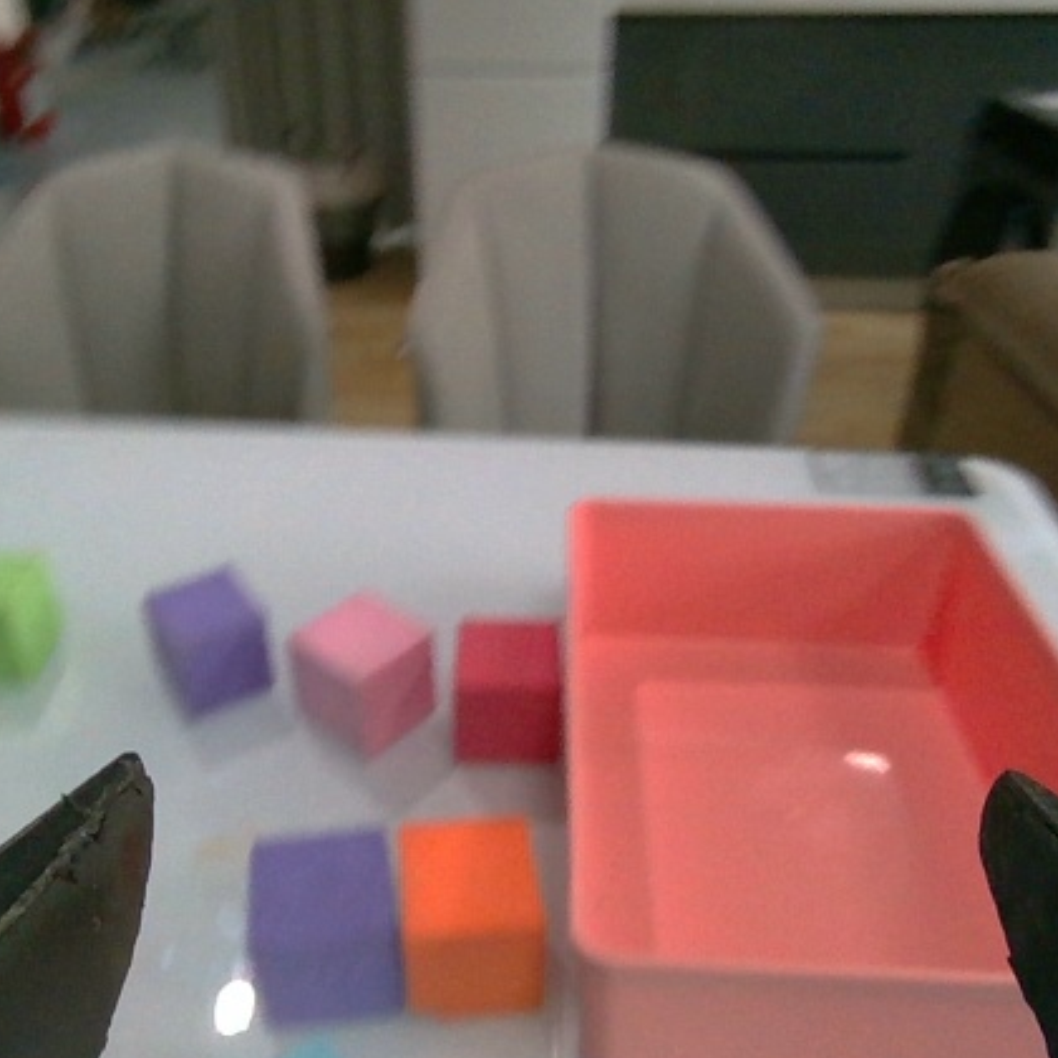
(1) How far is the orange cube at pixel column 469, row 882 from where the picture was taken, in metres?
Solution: about 0.422 metres
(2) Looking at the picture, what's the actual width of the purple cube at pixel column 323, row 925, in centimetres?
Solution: about 6.0 centimetres
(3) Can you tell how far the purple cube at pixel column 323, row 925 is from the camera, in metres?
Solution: about 0.409 metres
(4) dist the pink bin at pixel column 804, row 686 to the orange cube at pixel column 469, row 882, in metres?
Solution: about 0.262 metres
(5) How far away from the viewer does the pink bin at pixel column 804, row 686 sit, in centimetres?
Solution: about 58.6 centimetres
